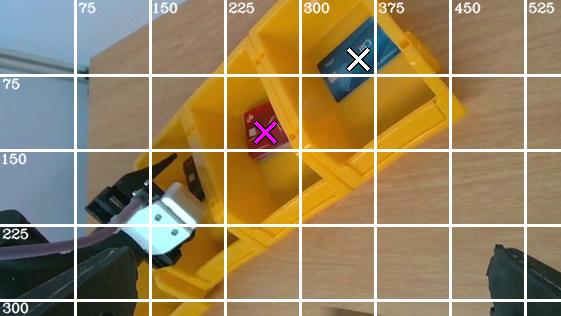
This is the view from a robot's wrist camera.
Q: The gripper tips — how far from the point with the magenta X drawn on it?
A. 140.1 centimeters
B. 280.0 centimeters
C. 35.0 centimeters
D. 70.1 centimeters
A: C
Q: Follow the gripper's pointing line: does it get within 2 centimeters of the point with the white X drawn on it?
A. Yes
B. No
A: B
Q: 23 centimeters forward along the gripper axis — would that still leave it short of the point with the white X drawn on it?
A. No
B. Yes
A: B
